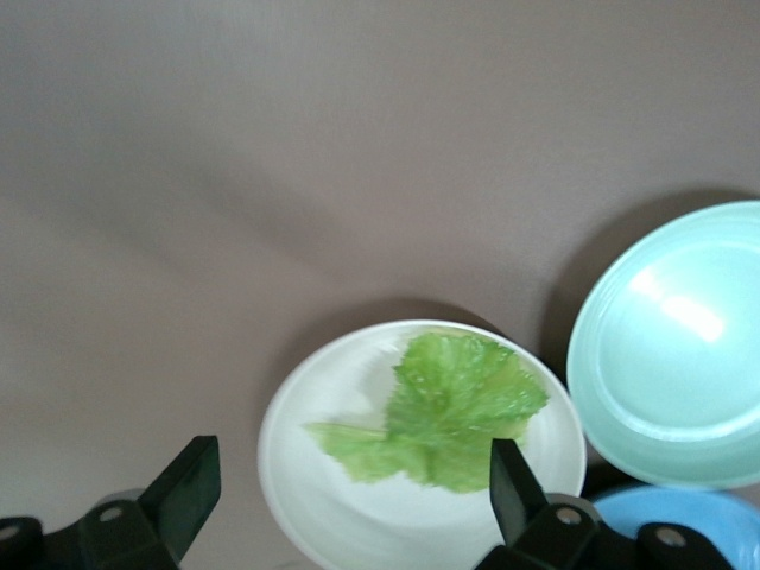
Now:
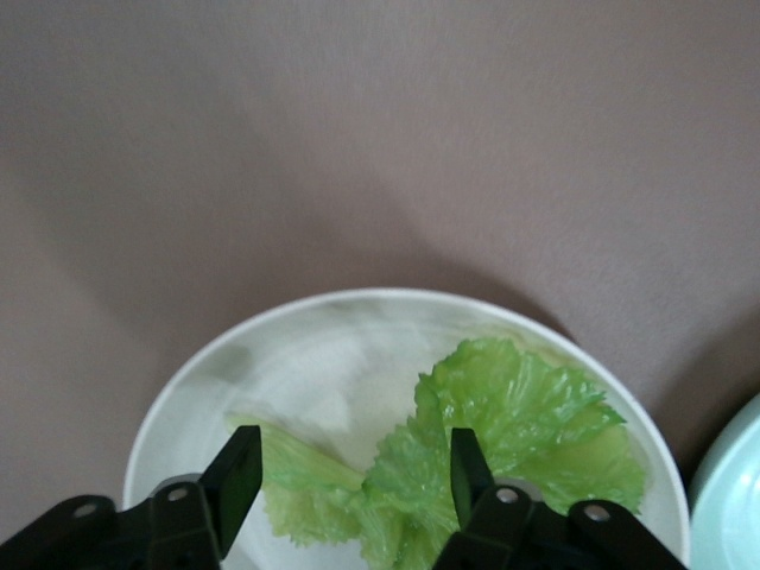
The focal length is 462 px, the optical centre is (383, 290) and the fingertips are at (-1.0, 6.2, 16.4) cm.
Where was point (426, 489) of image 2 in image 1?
[420, 425]
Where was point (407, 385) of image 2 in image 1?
[393, 373]
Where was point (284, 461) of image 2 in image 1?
[343, 440]
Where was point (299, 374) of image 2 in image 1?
[334, 389]
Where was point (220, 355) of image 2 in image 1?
[290, 396]
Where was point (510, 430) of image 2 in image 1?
[454, 378]
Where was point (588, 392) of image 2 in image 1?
[483, 344]
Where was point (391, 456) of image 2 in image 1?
[394, 414]
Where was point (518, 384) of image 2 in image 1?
[445, 353]
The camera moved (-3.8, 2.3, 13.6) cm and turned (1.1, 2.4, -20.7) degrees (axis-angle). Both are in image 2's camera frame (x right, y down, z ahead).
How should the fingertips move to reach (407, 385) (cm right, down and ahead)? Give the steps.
Same point in image 1: (393, 373)
Lens distortion: small
Without the rotation = (393, 373) rotated by (-1.1, -2.4, 20.7) degrees = (342, 377)
Shift in x = 342 - 407 = -65 px
Pixels from centre = 342 - 383 = -41 px
Depth = (focal length * move right - pixels from centre * move ahead) / shift = (462 * (-3.8) - (-41) * 13.6) / (-65) = (-1755.6 - (-557.6)) / (-65) = -1198 / (-65) = 18.4 cm
Right of the camera = (x - centre x) * depth / focal length = (407 - 383) * 18.4 / 462 = 1.0 cm
Down from the camera = (y - centre y) * depth / focal length = (385 - 290) * 18.4 / 462 = 3.8 cm
Offset = (right, down, depth) - fingertips = (1.0, 3.8, 18.4) - (-1.0, 6.2, 16.4) = (2.0, -2.4, 2.0) cm
If I closed now, would that point be between the fingertips? no
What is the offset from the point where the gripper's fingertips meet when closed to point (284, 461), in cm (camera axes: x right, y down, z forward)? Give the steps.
Same point in image 1: (343, 440)
Lens distortion: small
Without the rotation = (343, 440) rotated by (-1.1, -2.4, 20.7) degrees = (271, 423)
Shift in y = 423 - 461 = -38 px
Pixels from centre = 423 - 290 = 133 px
Depth = (focal length * move down - pixels from centre * move ahead) / shift = (462 * 2.3 - 133 * 13.6) / (-38) = (1062.6 - 1808.8) / (-38) = -746.2 / (-38) = 19.6 cm
Right of the camera = (x - centre x) * depth / focal length = (284 - 383) * 19.6 / 462 = -4.2 cm
Down from the camera = (y - centre y) * depth / focal length = (461 - 290) * 19.6 / 462 = 7.3 cm
Offset = (right, down, depth) - fingertips = (-4.2, 7.3, 19.6) - (-1.0, 6.2, 16.4) = (-3.2, 1.1, 3.2) cm
If I closed now, would that point be between the fingertips? no
